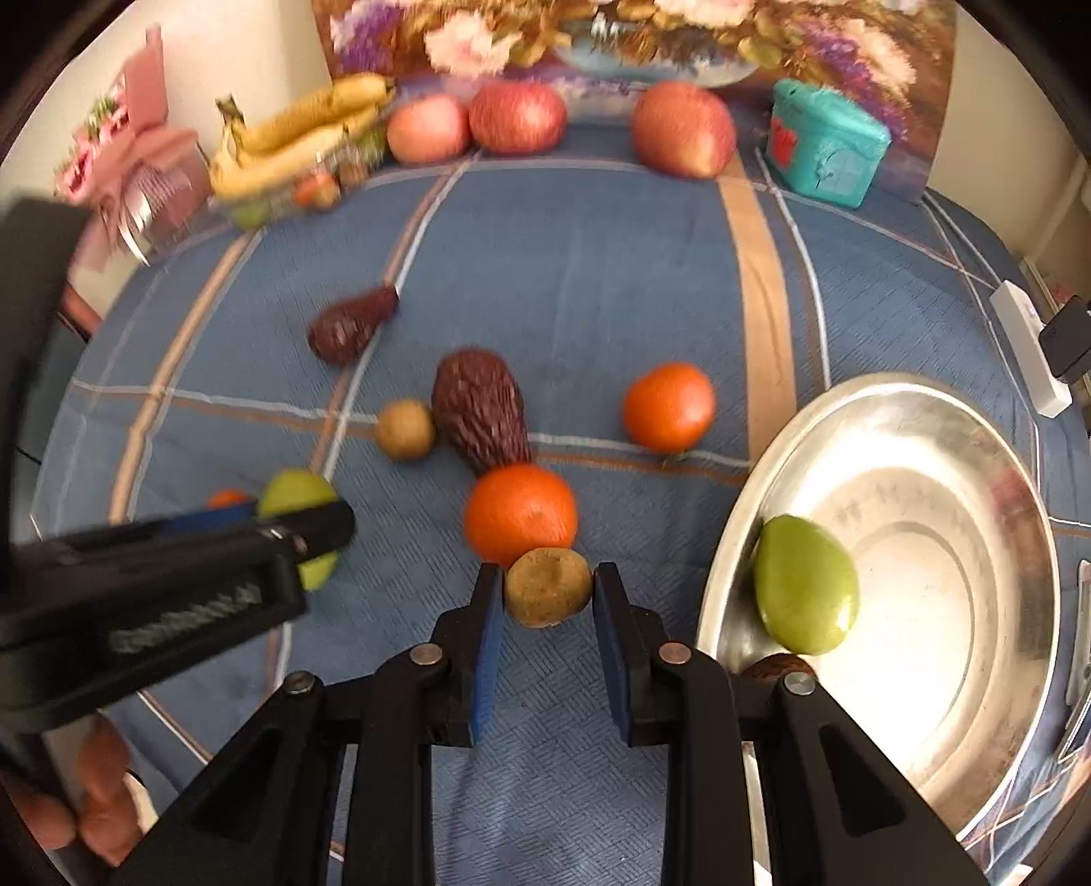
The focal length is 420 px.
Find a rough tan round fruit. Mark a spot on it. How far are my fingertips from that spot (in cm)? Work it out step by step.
Where the fingertips would meet: pixel (547, 583), depth ≈ 12.9 cm
Rough tan round fruit: pixel (547, 585), depth ≈ 11.2 cm
Ahead = object depth − fingertip depth = 11.2 − 12.9 = -1.7 cm
Right of the fingertips ≈ 0.0 cm
Down from the fingertips ≈ -0.4 cm
Distance = √(ahead² + right² + down²) = √((-1.7)² + 0.0² + (-0.4)²) = 1.7 cm
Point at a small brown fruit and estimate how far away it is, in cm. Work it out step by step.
Location: (475, 392)
Edge pixels: (435, 421), (522, 398)
Apparent span = √((522 − 435)² + (421 − 398)²) = 90 px
Physical span ≈ 3.5 cm
Distance = focal length × physical span ÷ apparent span = 420 × 3.5 ÷ 90 = 16.3 cm
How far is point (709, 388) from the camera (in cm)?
14.5
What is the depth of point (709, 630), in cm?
11.2
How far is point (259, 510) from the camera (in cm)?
14.8
